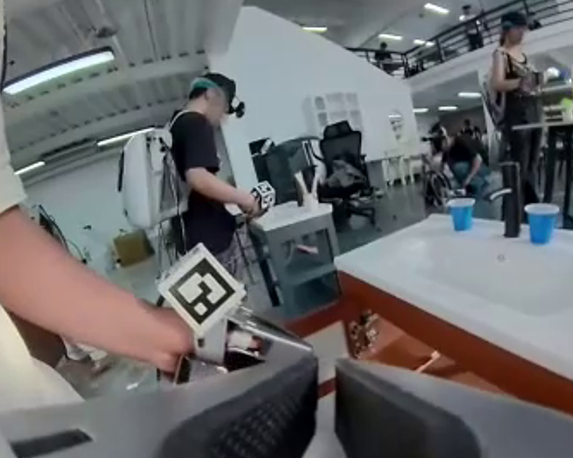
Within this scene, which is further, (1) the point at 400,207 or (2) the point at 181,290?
(1) the point at 400,207

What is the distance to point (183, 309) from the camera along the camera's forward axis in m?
0.255

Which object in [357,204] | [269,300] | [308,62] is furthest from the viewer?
[308,62]

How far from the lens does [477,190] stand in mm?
2604

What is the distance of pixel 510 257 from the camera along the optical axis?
0.442 metres

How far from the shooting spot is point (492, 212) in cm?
191.8

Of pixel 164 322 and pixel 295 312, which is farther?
pixel 295 312

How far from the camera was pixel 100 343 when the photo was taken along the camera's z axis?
0.248 meters

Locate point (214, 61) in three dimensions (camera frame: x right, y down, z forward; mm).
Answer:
(-953, -2068, 2928)

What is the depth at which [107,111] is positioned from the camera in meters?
3.949

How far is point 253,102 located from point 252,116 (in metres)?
0.207

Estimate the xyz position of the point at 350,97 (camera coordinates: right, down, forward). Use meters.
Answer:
(1.048, -2.299, 4.128)

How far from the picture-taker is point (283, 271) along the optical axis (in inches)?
53.84

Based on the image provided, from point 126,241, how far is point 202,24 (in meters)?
3.792

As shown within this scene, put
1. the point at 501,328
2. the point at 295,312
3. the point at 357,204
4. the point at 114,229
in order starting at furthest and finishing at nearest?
the point at 114,229 → the point at 357,204 → the point at 295,312 → the point at 501,328

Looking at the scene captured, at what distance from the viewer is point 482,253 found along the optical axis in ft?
1.644

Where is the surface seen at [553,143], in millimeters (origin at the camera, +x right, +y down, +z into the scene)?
(1570, -532, 1027)

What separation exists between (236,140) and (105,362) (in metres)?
2.647

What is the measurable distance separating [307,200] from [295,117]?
2791 mm

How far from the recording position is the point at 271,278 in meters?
2.026

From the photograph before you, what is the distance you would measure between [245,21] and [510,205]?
170.67 inches

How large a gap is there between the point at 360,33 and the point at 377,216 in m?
4.258

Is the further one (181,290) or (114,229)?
(114,229)
